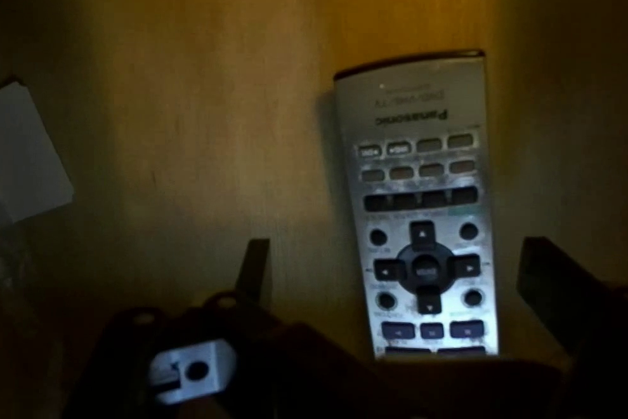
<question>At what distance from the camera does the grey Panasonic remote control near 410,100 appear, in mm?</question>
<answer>about 159mm</answer>
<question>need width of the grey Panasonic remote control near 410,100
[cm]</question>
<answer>about 4.9cm</answer>
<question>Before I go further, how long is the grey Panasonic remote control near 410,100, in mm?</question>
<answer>about 114mm</answer>
